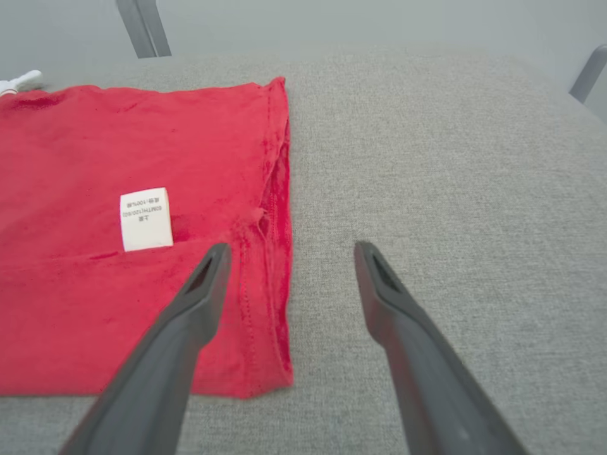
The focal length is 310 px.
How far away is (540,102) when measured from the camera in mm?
287

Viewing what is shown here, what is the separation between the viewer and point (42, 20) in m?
0.58

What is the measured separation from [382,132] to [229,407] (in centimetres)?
21.2

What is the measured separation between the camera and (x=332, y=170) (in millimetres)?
218

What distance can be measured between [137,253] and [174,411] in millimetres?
127

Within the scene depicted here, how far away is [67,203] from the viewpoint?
0.20 m

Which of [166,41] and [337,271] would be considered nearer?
[337,271]

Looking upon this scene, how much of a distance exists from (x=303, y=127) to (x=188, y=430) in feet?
0.70

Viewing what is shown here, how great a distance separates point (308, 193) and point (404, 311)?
0.14 meters

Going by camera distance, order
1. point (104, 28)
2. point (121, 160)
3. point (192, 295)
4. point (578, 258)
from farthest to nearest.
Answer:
point (104, 28) → point (121, 160) → point (578, 258) → point (192, 295)

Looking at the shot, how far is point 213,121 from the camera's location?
25.5cm

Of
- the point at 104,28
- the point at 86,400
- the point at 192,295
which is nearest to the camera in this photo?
the point at 192,295

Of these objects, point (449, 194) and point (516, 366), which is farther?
point (449, 194)

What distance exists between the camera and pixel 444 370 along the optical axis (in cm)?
6.5

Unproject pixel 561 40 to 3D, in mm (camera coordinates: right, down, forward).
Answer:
(553, -402, 676)

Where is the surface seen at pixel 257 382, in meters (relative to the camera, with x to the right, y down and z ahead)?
(-0.021, 0.069, 0.137)

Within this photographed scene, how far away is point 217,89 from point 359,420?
0.27 m

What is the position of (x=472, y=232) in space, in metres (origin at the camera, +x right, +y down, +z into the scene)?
(0.098, 0.003, 0.187)

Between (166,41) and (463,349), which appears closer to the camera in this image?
(463,349)

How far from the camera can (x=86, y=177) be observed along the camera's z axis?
0.21 metres

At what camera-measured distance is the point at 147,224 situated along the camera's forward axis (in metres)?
0.16

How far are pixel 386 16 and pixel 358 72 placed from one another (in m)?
0.43

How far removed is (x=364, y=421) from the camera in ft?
0.43
